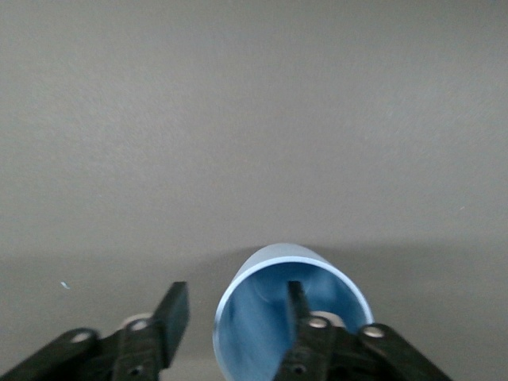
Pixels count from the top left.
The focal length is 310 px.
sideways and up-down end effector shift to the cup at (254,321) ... Right by 0.9 cm; down by 2.3 cm
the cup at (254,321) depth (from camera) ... 19.7 cm
